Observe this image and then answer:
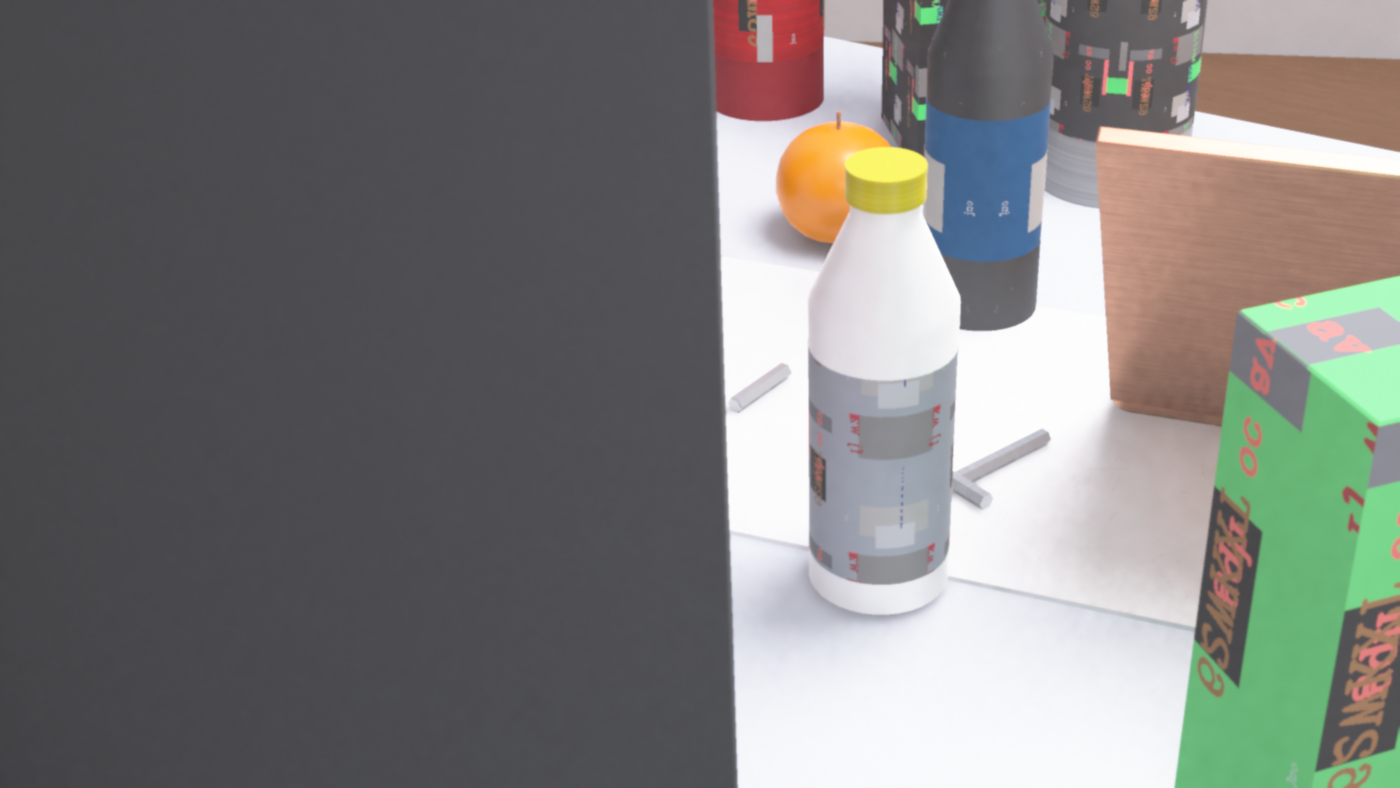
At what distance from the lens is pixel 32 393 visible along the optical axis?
17.46 inches

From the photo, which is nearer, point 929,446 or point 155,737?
point 155,737

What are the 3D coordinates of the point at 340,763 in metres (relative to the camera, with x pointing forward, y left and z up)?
(0.495, 0.095, -0.098)

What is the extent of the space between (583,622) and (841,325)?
261mm

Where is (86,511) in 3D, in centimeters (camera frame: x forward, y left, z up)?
(46.0, 15.1, -2.9)

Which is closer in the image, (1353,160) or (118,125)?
(118,125)

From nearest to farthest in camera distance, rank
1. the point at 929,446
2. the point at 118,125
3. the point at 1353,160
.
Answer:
the point at 118,125 → the point at 1353,160 → the point at 929,446

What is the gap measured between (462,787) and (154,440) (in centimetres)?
12.4

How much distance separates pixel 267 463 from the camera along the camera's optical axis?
446 millimetres

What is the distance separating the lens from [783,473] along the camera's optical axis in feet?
2.77

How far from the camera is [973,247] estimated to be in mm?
923

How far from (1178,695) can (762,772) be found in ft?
0.54

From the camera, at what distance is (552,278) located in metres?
0.41

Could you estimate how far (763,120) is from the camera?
1.19 metres

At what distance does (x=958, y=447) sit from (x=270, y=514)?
46.1 centimetres

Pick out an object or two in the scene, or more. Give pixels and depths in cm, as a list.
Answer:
- hex key [993, 465]: 83.5 cm
- bottle [882, 396]: 70.1 cm

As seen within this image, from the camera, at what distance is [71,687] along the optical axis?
0.49 metres

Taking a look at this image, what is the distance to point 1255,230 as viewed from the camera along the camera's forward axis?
0.71 meters
